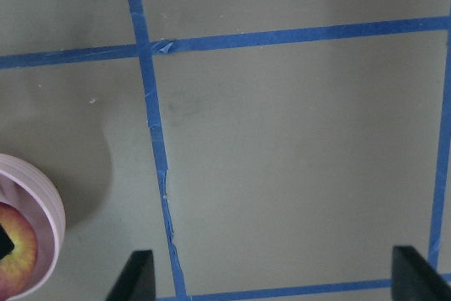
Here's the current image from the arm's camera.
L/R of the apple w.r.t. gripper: left
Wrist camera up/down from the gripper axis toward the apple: down
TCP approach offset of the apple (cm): 10
